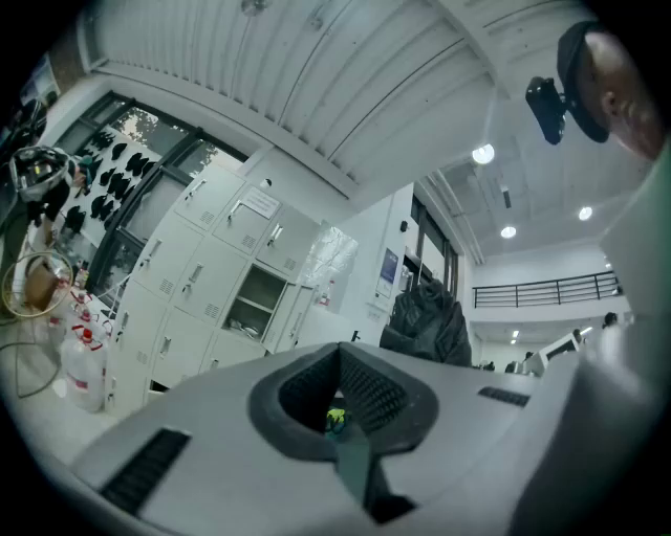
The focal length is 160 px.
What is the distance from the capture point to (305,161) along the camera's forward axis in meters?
1.599

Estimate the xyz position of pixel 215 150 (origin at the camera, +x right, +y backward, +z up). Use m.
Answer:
(-1.437, -1.348, 1.392)

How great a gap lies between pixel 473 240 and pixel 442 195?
2.458 m

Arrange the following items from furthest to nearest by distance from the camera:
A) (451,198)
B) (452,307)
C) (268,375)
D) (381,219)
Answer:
(451,198), (381,219), (452,307), (268,375)

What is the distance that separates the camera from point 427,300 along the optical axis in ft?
0.606

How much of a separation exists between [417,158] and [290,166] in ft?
4.303

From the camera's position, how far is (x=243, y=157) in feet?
5.005

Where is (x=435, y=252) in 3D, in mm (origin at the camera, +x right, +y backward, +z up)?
(2949, -4256, 421)

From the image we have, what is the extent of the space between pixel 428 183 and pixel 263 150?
4.130 meters

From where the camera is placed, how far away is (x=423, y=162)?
45.79 inches

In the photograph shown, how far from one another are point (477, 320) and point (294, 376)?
774.8 centimetres

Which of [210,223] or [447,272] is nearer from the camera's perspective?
[210,223]

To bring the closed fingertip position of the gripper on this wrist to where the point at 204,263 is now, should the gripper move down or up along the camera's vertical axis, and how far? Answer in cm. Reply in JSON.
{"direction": "up", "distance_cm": 7.3}

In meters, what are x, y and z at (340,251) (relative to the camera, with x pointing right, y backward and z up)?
(0.032, -1.317, 0.128)

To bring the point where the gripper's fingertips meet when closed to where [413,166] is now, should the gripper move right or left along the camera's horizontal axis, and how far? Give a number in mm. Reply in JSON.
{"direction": "right", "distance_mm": 710}

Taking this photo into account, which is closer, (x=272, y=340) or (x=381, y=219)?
(x=272, y=340)

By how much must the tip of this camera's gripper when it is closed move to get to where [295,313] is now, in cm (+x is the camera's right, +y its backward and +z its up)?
(-23.0, -71.0, -19.9)

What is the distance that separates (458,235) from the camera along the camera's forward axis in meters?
4.718

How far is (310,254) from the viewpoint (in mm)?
1158

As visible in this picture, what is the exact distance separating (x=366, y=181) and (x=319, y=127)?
80.7 cm

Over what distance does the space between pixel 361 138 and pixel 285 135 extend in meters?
0.845

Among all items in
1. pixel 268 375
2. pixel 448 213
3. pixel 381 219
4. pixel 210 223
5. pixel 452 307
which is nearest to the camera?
pixel 268 375

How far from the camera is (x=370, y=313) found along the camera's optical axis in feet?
6.366

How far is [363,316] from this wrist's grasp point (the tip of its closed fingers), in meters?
1.874

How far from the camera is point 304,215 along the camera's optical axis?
1.095 m

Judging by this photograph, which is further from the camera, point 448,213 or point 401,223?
point 448,213

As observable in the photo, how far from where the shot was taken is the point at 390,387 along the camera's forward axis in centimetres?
6.1
